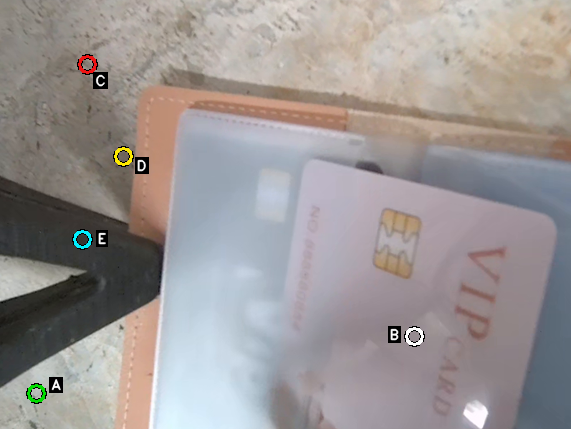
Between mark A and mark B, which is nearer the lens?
Mark B.
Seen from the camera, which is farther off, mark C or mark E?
Mark C.
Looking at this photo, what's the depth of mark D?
14.9 centimetres.
